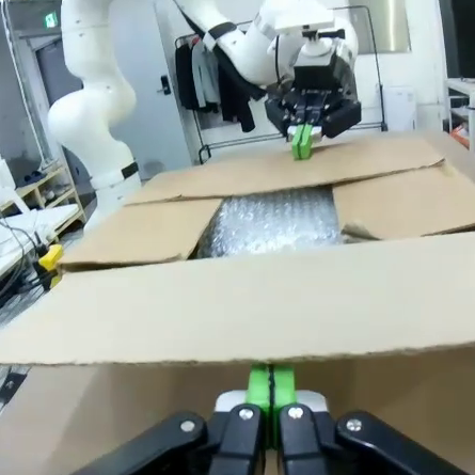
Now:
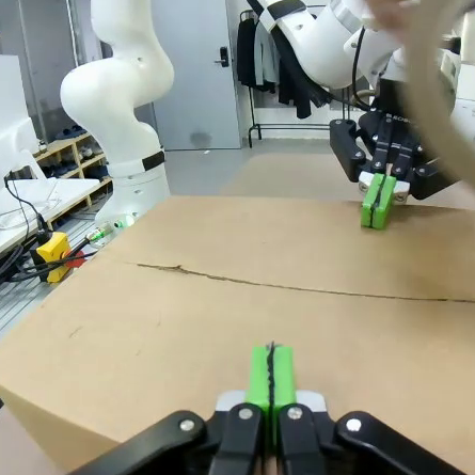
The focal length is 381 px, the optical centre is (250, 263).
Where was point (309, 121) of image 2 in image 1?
[253, 134]
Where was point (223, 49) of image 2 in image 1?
[164, 78]
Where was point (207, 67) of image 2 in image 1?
[151, 97]
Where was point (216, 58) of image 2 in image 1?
[158, 87]
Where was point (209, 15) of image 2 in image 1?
[146, 47]
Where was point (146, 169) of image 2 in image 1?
[125, 177]
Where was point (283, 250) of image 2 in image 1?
[245, 178]
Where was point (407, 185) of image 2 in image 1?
[319, 128]
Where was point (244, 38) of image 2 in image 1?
[182, 64]
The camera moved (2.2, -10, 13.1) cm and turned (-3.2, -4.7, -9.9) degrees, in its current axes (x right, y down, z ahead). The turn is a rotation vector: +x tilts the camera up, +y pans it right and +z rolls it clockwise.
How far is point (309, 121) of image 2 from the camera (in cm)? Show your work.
Match in image 1: (253, 134)
Lens distortion: too large to triangulate
Depth: about 366.1 cm
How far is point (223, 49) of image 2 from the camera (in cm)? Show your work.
Match in image 1: (164, 78)
Lens distortion: too large to triangulate
Depth: about 321.9 cm
